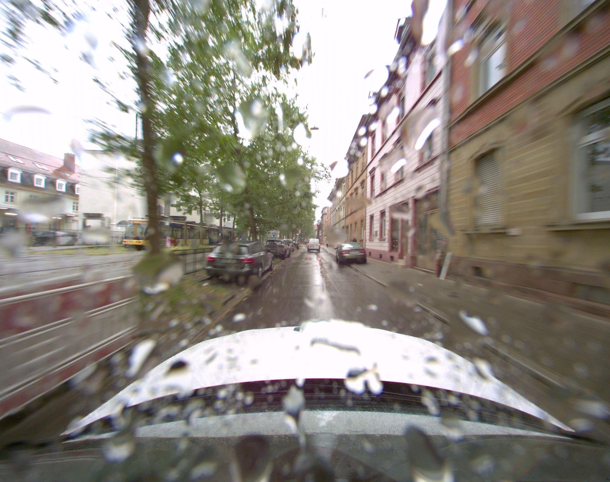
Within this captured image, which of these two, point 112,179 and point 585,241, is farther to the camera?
point 112,179

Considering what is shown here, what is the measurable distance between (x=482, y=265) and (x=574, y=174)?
9.31 ft

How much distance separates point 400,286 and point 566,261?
3620 mm

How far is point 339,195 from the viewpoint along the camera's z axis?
133 feet

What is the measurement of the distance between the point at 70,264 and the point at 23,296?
0.39 meters

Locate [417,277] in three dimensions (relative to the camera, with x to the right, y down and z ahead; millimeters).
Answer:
(4165, 1442, 8796)

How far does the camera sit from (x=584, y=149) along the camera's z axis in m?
4.49

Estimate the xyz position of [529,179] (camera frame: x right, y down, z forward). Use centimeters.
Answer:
(501, -134, 519)

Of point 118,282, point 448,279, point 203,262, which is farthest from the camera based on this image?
point 203,262

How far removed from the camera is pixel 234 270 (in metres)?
7.39

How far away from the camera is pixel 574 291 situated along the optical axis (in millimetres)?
4394

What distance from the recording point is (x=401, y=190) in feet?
41.5

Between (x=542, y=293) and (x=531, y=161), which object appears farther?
(x=531, y=161)

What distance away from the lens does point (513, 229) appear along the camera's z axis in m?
5.60

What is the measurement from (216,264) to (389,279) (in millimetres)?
6177

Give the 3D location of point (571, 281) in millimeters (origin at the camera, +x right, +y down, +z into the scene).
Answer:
(4997, 778, 4341)

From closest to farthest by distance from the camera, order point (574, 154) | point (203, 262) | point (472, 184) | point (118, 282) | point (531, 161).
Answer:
point (118, 282), point (574, 154), point (531, 161), point (472, 184), point (203, 262)

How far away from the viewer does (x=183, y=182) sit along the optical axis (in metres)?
5.54

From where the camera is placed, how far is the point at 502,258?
5928mm

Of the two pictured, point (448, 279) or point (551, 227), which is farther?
point (448, 279)

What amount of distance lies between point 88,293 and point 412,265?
447 inches

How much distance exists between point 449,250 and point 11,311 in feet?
31.9

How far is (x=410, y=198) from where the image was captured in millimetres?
11399
